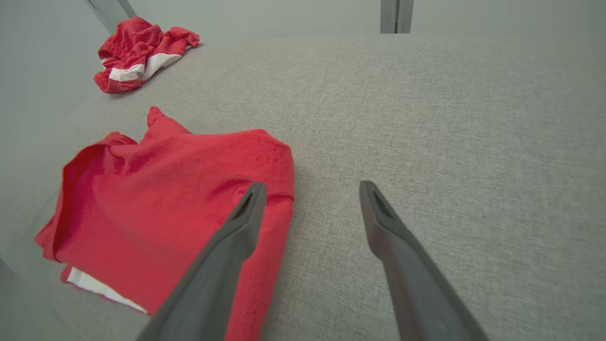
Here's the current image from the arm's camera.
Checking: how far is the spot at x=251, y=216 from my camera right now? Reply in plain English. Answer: I'd estimate 8.8 centimetres.
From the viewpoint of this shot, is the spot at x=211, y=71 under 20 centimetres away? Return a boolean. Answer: False
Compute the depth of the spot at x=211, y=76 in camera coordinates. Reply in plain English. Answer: Roughly 35.4 centimetres from the viewpoint.
